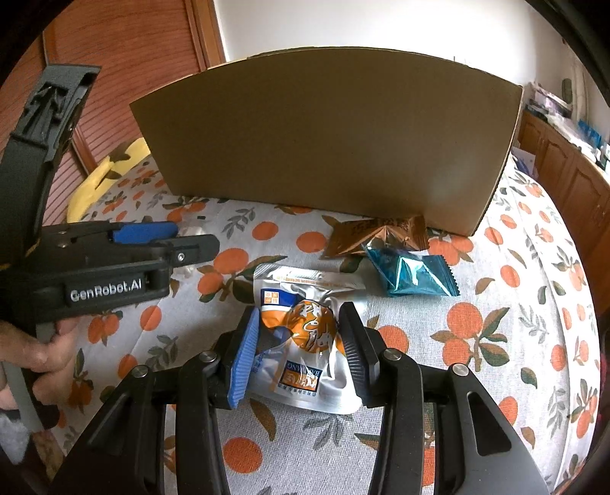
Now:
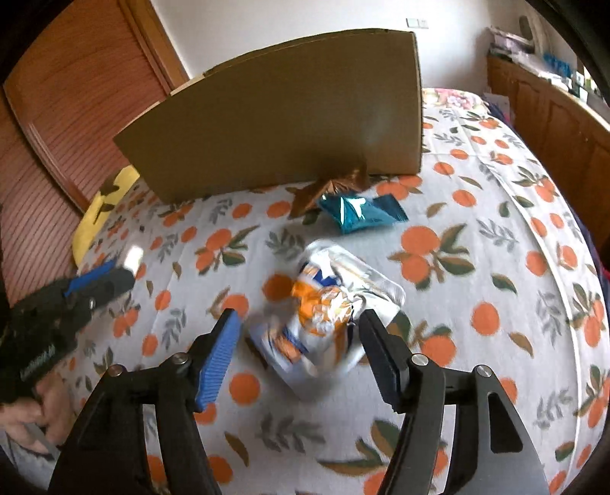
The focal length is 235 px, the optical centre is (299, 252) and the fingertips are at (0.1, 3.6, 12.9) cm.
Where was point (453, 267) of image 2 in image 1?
[491, 356]
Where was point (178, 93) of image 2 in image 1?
[214, 69]
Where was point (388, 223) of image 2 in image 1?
[438, 294]
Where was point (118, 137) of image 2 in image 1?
[136, 103]
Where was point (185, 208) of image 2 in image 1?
[195, 206]
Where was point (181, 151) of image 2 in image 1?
[206, 138]
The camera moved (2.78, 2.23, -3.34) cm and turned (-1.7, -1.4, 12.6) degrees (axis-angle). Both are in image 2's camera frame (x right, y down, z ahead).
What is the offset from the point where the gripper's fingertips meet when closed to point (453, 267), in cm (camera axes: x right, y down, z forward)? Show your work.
In image 1: (491, 356)
Lens distortion: too large to triangulate
Estimated depth ~ 12.4 cm
Right of the camera ~ 9.7 cm
Down from the camera ~ 0.9 cm
Offset = (right, down, depth) - fingertips = (9.7, 0.9, 12.4) - (0.1, 3.6, 12.9) = (9.6, -2.7, -0.5) cm
If I closed now, would that point be between the fingertips? no
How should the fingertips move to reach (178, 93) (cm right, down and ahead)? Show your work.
In image 1: (214, 69)
Lens distortion: too large to triangulate
Estimated depth ~ 13.6 cm
Right of the camera ~ -9.6 cm
Down from the camera ~ -12.6 cm
Offset = (right, down, depth) - fingertips = (-9.6, -12.6, 13.6) - (0.1, 3.6, 12.9) = (-9.7, -16.2, 0.7) cm
If I closed now, would that point be between the fingertips? no
